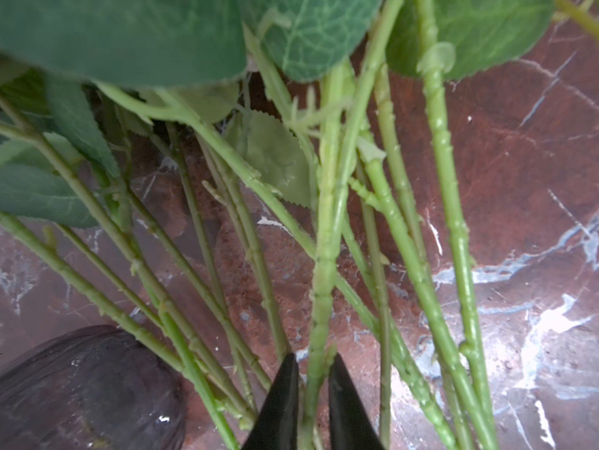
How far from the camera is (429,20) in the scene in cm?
6.1

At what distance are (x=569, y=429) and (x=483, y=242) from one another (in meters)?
0.08

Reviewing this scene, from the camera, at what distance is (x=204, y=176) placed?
0.453ft

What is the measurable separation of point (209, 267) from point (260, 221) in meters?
0.04

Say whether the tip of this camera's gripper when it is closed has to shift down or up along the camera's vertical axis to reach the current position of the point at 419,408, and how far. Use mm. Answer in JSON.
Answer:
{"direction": "down", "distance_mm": 31}

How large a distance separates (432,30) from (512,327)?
11.3cm

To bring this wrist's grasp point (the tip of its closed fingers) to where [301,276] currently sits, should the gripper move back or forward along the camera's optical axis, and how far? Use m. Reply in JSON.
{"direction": "forward", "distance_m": 0.034}

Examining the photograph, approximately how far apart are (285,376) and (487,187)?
10.4 centimetres

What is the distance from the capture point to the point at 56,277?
178 mm

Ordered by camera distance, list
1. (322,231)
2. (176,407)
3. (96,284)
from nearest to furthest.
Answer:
(322,231) → (176,407) → (96,284)

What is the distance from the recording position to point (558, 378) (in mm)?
100

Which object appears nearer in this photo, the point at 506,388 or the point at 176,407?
the point at 506,388

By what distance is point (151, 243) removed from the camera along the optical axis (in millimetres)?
152

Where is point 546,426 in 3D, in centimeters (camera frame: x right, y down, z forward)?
(10.7, 8.1, 10.3)

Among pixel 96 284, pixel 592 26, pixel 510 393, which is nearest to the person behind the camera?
pixel 592 26

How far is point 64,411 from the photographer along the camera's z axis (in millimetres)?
116

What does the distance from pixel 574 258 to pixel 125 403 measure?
8.23 inches

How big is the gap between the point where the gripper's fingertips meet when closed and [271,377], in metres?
0.05

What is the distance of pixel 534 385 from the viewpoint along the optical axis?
0.10 m

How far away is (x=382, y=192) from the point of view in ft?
0.25

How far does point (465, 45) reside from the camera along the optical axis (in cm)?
6.8

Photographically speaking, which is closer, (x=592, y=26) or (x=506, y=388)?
(x=592, y=26)

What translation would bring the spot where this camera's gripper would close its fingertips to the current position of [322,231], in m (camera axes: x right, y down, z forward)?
(0.002, -0.049, -0.029)

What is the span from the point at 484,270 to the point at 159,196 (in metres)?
0.17

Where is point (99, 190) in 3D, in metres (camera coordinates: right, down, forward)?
(-0.082, -0.013, 0.108)

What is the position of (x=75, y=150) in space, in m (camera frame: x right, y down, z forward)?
(-0.090, -0.028, 0.106)
